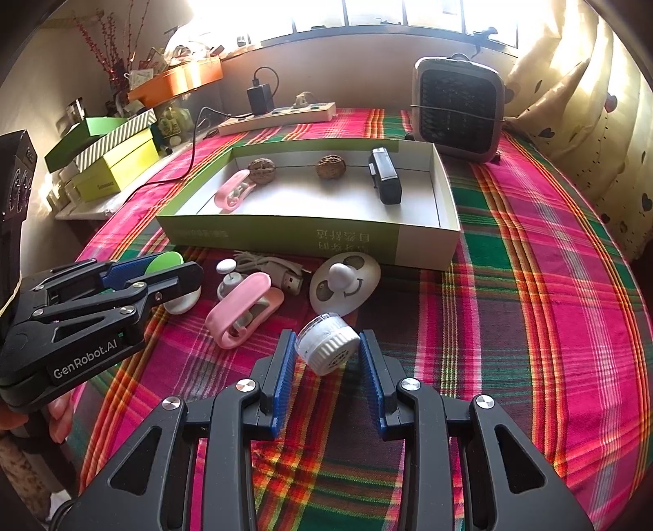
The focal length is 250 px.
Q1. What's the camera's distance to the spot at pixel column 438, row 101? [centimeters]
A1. 22 cm or so.

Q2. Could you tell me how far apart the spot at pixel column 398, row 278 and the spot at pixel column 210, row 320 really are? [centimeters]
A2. It's about 12 cm.

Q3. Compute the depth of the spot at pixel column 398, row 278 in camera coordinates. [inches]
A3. Close to 6 in.

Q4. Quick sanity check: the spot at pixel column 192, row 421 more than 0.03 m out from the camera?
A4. Yes

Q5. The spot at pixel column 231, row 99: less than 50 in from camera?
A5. Yes

